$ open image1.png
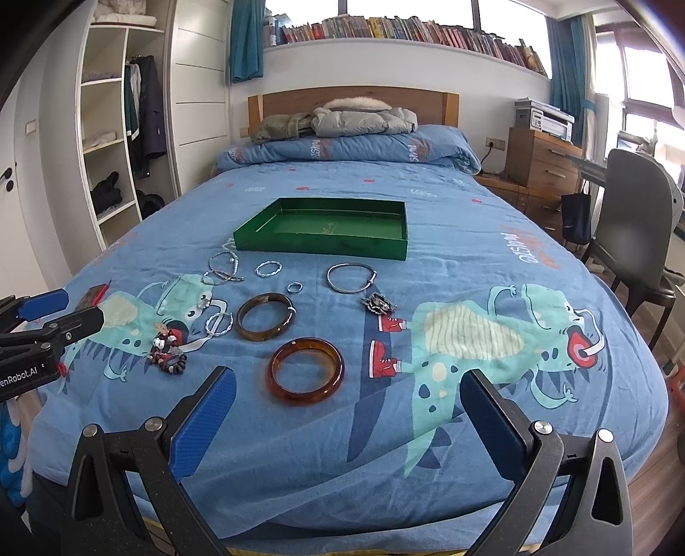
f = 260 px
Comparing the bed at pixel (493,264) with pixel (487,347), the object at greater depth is the bed at pixel (493,264).
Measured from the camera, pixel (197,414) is 7.0 cm away.
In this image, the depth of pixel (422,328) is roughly 28.7 cm.
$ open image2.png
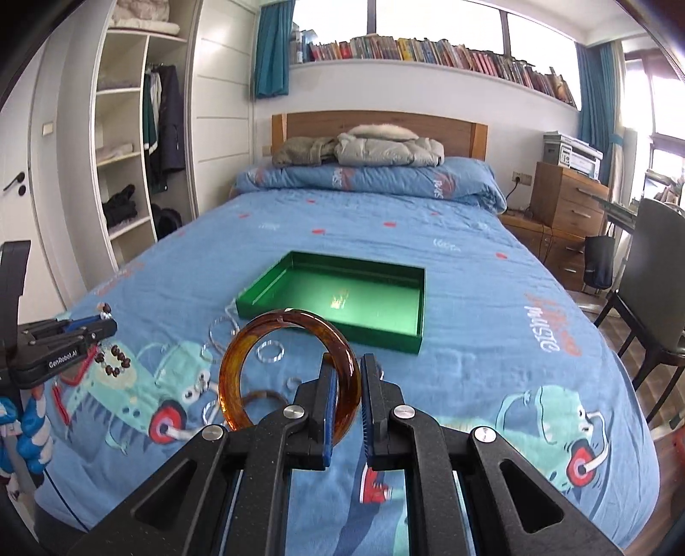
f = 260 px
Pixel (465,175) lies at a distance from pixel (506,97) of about 91.2 cm.
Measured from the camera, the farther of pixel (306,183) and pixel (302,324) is pixel (306,183).
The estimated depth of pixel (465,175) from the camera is 124.3 cm.
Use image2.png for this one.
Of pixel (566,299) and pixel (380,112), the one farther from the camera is pixel (380,112).
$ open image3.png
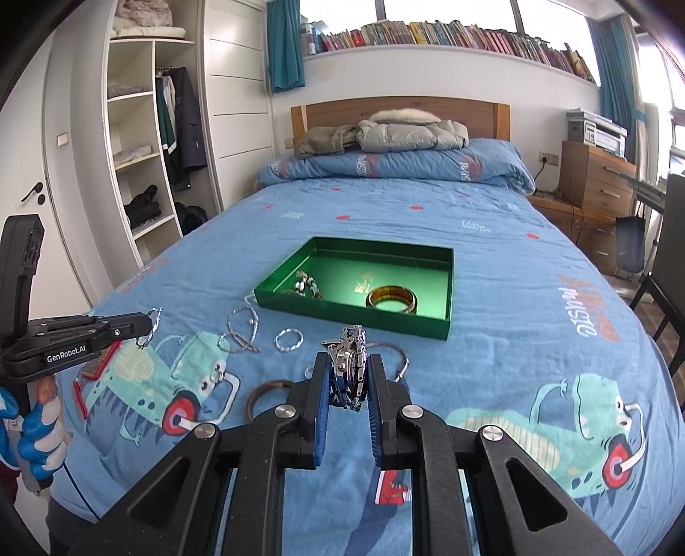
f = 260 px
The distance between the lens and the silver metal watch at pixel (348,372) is 10.3 cm.
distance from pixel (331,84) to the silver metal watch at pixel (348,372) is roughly 207.9 cm
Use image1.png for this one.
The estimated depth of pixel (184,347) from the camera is 27.5 cm.
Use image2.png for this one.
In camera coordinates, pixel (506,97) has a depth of 125.0 cm.
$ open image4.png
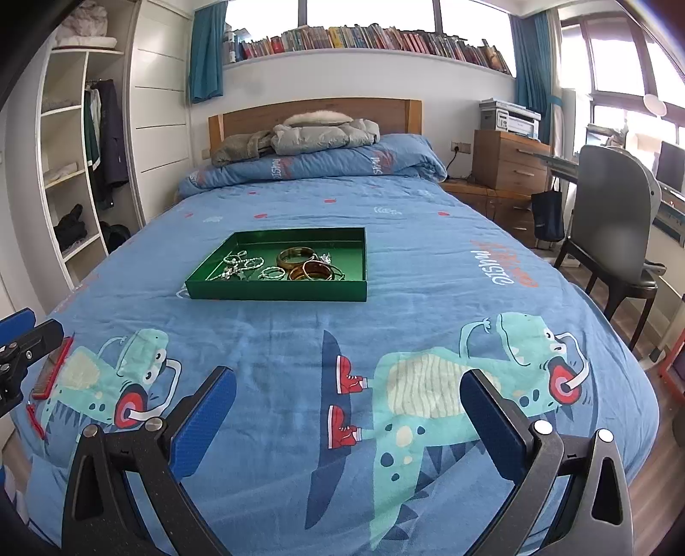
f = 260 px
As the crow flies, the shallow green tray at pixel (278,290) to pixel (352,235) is 23.6 cm.
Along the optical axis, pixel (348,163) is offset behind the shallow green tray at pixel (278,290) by 92.3 cm.
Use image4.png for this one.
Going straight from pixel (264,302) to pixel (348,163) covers 116.7 cm.
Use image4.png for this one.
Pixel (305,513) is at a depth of 15.6 cm.
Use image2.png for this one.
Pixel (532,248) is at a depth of 140.3 cm.
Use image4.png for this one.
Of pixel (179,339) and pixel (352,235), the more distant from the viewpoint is pixel (352,235).
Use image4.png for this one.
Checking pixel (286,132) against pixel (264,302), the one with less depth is pixel (264,302).
